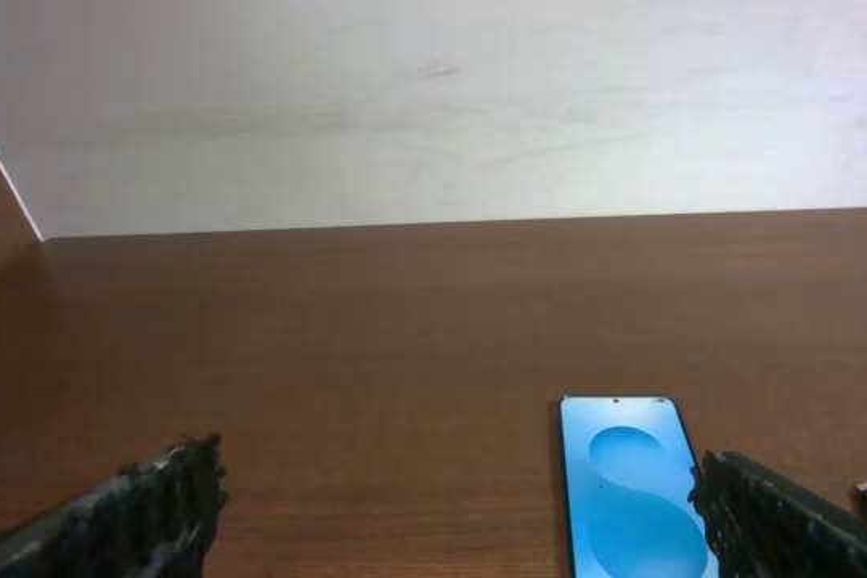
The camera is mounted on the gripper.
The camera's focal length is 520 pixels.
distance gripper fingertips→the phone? approx. 8.2 inches
